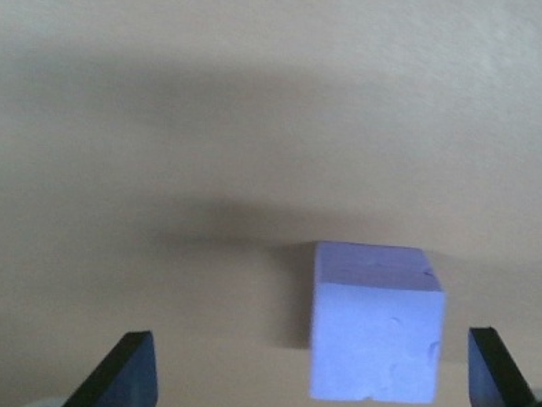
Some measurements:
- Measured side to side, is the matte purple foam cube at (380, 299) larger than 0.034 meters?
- Yes
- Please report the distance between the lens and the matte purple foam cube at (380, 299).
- I'd say 246 millimeters.
